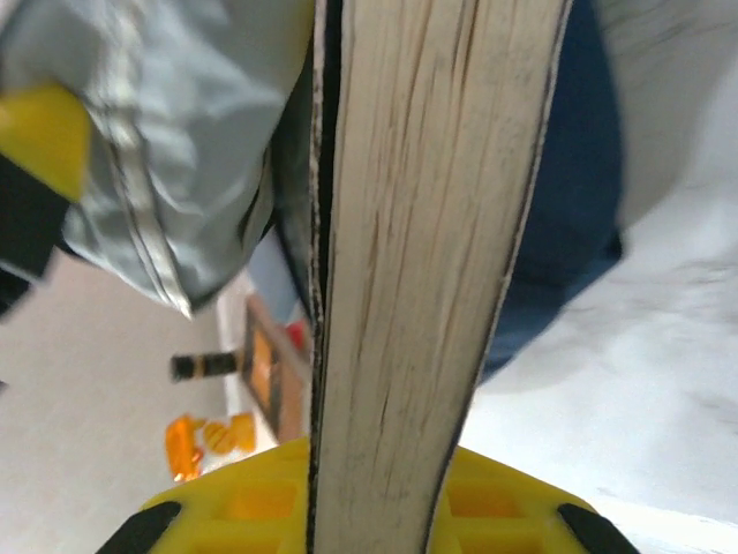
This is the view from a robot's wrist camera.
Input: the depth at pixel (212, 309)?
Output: 846 mm
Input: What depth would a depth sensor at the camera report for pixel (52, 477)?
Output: 691 mm
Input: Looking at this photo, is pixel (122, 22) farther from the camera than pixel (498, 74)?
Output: yes
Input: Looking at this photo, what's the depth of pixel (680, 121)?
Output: 206 mm
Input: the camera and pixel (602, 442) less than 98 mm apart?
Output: no
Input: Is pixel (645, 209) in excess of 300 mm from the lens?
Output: no
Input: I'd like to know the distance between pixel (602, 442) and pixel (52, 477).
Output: 789 mm
